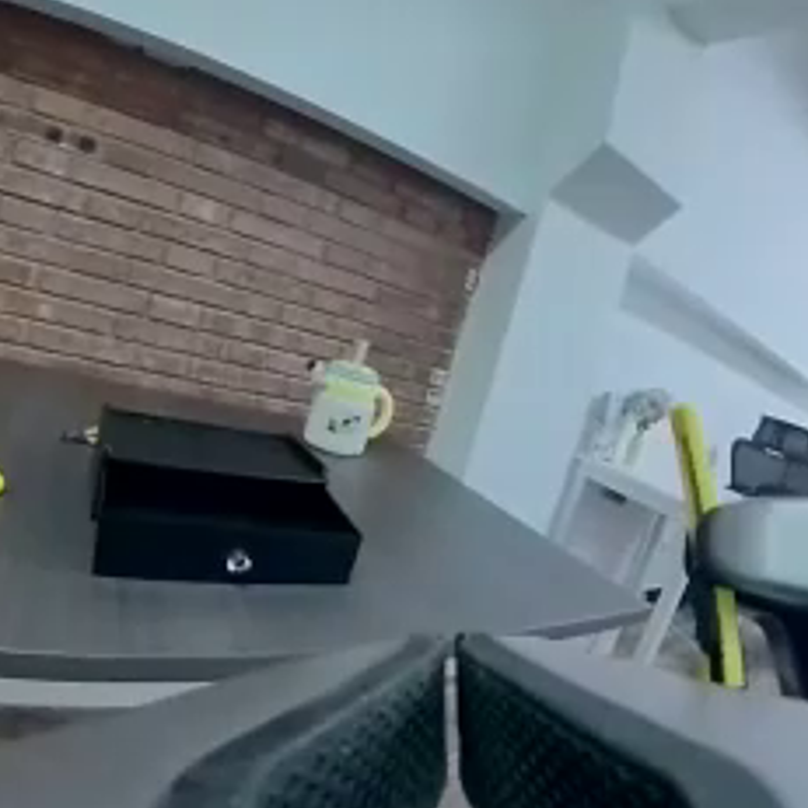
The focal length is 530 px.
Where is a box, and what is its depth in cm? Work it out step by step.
Pixel: (218, 501)
Edges: (96, 491), (337, 505)
Apparent span = sqrt((337 - 96)^2 + (505 - 491)^2) = 241 px
Physical span ≈ 24.7 cm
Depth = focal length * physical span / apparent span = 530 * 24.7 / 241 = 54.3 cm
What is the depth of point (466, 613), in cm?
51.2
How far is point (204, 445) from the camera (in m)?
0.559
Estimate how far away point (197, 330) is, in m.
1.130
